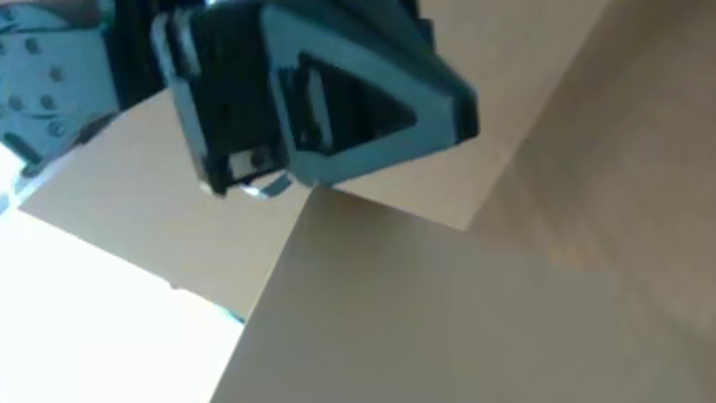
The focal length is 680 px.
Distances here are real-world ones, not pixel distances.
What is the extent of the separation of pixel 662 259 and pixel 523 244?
10.00 inches

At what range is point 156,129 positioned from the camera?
0.885 metres

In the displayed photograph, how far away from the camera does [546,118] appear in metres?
0.814

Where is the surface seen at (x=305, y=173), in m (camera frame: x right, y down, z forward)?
(-0.017, -0.010, 0.249)

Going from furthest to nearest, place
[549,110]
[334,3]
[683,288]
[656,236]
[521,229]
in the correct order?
[549,110]
[521,229]
[656,236]
[683,288]
[334,3]

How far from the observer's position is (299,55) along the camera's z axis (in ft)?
0.757

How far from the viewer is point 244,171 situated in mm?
263

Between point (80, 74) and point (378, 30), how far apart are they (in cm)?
15.5

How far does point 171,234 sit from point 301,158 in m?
0.718

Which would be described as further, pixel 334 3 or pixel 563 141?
pixel 563 141

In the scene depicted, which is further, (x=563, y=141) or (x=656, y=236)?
(x=563, y=141)

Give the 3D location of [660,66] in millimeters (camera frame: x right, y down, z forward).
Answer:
(267, -121, 575)

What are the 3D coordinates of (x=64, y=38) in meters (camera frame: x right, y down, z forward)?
(-0.119, -0.067, 0.310)

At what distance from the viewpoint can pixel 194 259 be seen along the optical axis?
940 mm

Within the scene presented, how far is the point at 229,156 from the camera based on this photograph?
25.9 cm

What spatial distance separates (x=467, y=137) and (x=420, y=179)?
0.726m

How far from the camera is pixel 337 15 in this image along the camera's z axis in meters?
0.225

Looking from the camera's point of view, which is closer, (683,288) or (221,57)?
(221,57)

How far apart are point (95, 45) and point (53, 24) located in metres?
0.021

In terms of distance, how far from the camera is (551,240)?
618mm

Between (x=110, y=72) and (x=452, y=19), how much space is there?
603 mm

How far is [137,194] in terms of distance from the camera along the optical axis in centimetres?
91.4

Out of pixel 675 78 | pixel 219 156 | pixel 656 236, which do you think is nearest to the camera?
pixel 219 156
